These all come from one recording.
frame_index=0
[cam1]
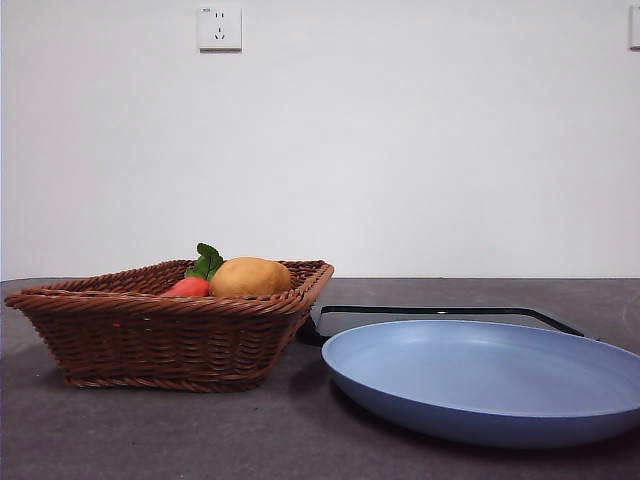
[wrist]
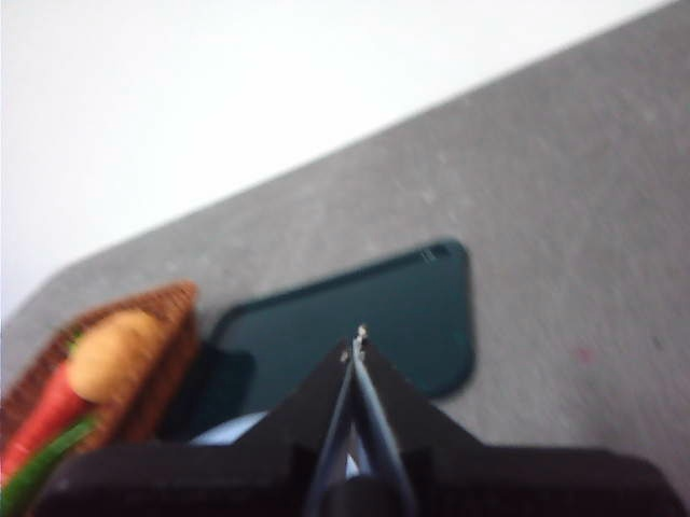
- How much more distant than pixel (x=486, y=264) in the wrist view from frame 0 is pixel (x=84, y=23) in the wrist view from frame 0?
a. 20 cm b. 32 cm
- b
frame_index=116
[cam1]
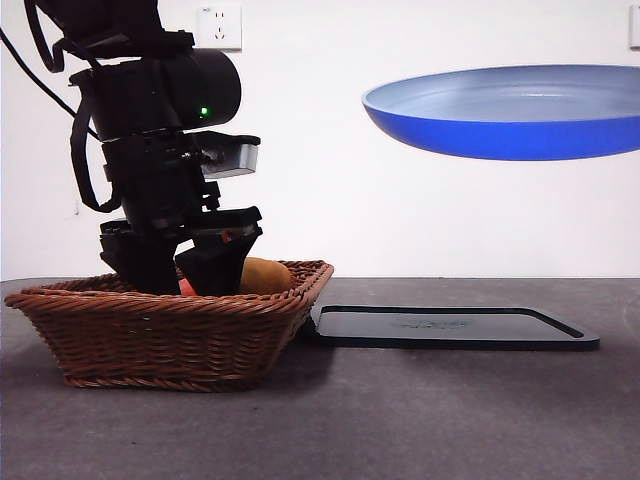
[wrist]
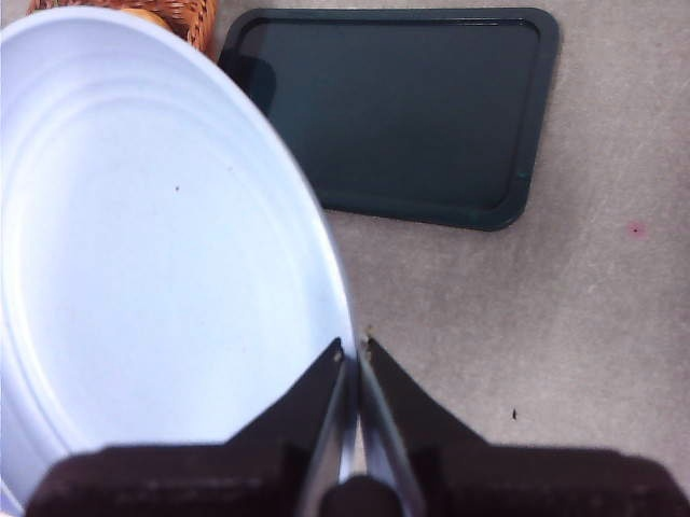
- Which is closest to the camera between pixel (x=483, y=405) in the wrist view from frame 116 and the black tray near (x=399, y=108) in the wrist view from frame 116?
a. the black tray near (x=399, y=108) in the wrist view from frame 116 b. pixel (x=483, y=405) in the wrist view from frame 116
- b
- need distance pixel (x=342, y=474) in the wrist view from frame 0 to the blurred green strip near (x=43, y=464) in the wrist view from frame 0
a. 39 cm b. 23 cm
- a
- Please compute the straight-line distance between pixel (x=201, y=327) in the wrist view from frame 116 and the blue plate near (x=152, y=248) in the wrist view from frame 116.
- 3 cm.
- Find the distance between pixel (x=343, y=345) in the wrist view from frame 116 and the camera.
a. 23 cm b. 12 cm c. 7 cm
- b
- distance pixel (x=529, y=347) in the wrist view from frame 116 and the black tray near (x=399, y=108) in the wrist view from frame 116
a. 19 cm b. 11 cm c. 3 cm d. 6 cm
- a
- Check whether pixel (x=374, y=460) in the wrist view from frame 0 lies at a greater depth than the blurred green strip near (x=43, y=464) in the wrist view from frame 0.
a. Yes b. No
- b
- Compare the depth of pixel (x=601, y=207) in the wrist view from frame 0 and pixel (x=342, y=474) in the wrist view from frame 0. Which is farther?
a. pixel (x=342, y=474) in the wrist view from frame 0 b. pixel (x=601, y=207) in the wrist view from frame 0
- b
